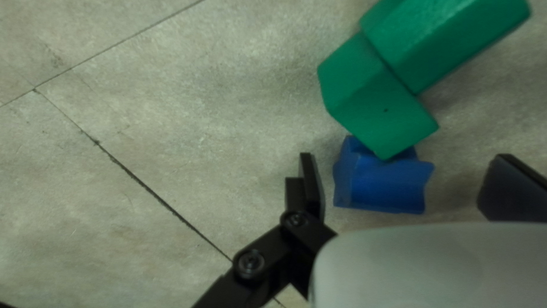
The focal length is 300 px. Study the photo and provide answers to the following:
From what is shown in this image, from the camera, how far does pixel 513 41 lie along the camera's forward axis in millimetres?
134

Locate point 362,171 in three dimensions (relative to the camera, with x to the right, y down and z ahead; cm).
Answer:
(4.4, 0.8, 15.2)

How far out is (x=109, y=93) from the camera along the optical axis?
0.16 m

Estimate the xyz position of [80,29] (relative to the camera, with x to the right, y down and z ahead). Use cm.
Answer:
(-8.5, -5.5, 13.4)

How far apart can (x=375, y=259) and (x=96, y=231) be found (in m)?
0.25

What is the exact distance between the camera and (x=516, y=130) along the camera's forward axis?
16.9 centimetres

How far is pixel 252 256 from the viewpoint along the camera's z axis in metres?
0.10

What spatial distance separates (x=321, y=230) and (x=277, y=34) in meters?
0.09

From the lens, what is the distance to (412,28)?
0.328 feet

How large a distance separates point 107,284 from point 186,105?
262mm

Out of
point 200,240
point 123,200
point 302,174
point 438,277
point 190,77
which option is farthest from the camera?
point 200,240

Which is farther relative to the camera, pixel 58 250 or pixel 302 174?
pixel 58 250

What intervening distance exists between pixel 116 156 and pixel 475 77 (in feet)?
0.66

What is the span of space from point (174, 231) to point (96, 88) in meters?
0.13

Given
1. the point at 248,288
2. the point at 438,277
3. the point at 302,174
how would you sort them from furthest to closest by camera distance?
the point at 302,174 > the point at 248,288 > the point at 438,277

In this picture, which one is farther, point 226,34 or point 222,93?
point 222,93

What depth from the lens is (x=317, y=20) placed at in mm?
129

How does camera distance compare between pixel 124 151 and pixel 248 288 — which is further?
pixel 124 151

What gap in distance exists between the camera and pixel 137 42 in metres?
0.14

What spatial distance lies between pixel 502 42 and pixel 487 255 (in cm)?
10.9

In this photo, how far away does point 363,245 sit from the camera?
3.00 inches

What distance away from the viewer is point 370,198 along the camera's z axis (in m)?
0.16

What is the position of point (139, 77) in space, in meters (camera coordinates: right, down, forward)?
(-0.066, -0.038, 0.150)
